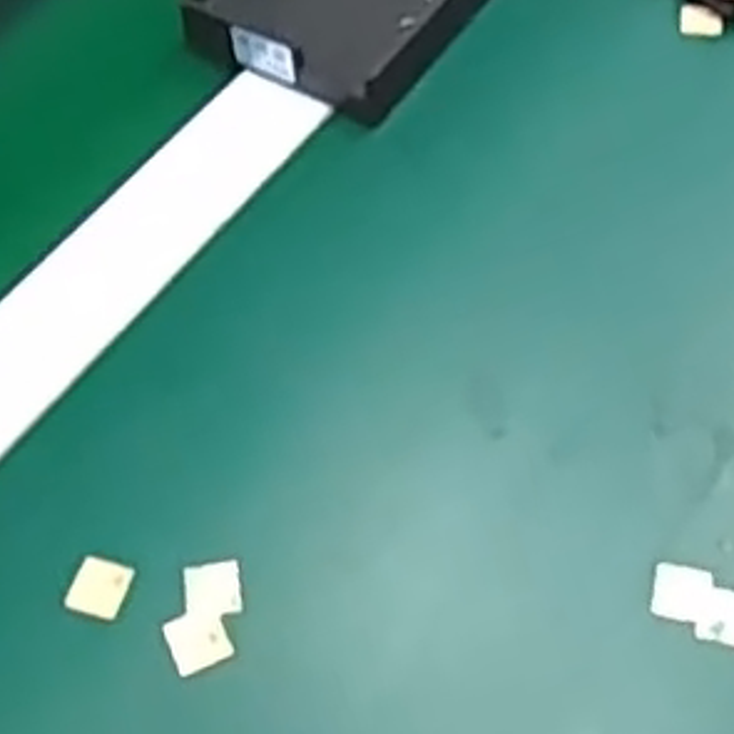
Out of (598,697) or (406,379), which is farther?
(406,379)

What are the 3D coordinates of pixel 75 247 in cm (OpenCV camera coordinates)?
(-9.9, -4.1, 49.5)

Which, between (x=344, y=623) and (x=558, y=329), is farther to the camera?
(x=558, y=329)

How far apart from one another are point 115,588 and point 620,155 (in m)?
0.23

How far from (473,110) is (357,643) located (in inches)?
8.15

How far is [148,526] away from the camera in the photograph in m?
0.44

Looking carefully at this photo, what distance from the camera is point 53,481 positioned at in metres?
0.45

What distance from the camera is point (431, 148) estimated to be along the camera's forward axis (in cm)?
51.8

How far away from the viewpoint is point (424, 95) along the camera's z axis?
52.6 cm

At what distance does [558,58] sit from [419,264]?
0.355 ft

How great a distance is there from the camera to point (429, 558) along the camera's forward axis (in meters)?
0.43

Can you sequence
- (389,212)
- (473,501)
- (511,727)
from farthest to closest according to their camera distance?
(389,212) > (473,501) > (511,727)

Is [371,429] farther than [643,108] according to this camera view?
No

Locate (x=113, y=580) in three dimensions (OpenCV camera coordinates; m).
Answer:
(-0.073, 0.061, 0.429)

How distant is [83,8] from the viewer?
0.61m

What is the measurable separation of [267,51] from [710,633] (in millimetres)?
259

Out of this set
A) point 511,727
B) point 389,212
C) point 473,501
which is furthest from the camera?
point 389,212

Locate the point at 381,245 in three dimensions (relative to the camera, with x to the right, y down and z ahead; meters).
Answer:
(0.005, -0.042, 0.497)

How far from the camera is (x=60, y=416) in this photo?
18.40 inches

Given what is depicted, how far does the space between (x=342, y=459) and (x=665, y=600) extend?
0.10 m

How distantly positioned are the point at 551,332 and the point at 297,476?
0.10 metres

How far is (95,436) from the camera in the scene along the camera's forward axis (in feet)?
1.51

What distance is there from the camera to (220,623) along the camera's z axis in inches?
16.54
